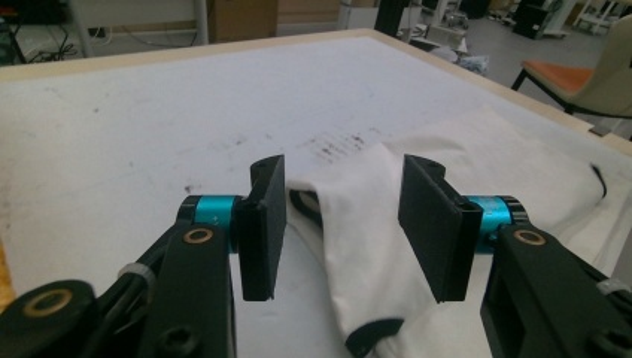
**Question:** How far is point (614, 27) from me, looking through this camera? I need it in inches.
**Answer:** 44.6 inches.

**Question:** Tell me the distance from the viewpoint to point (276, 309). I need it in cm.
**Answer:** 19.5 centimetres.

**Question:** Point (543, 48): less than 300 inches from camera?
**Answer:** Yep.

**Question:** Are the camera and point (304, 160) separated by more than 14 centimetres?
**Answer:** Yep.

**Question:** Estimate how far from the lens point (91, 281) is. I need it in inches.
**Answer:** 7.5 inches.

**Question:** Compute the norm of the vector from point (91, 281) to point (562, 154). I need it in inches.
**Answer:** 18.9 inches.

